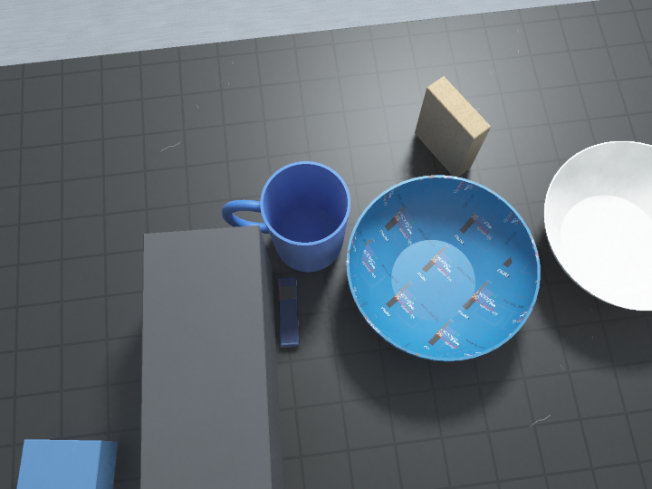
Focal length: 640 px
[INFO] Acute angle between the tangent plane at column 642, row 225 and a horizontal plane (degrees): 0
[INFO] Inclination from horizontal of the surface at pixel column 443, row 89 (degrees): 0
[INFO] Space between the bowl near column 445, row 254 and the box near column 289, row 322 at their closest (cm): 6.1
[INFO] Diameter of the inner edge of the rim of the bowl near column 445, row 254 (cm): 16.7
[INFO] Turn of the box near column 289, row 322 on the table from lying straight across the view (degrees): 87
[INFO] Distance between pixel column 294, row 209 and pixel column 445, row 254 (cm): 15.5
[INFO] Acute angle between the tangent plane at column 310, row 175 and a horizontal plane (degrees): 88
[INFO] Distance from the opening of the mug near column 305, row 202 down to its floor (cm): 9.3
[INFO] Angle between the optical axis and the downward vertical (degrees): 18
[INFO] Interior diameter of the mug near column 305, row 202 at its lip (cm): 7.2
